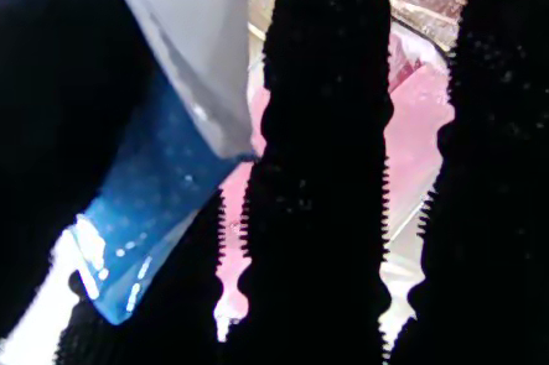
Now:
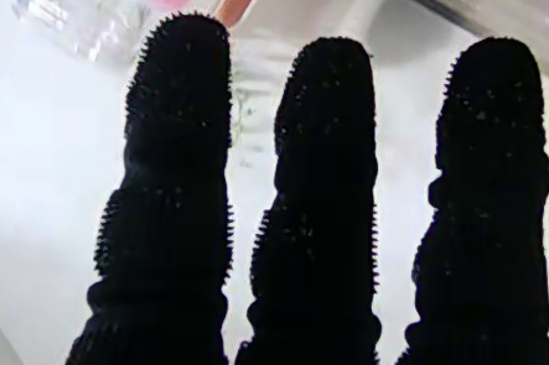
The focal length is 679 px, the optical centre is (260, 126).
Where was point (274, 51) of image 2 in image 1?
hidden
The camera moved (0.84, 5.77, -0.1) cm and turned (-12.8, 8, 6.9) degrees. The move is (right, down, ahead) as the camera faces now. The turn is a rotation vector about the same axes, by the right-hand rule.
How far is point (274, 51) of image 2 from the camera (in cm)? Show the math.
Same point in image 1: hidden, so can't triangulate
Depth ~ 75.9 cm
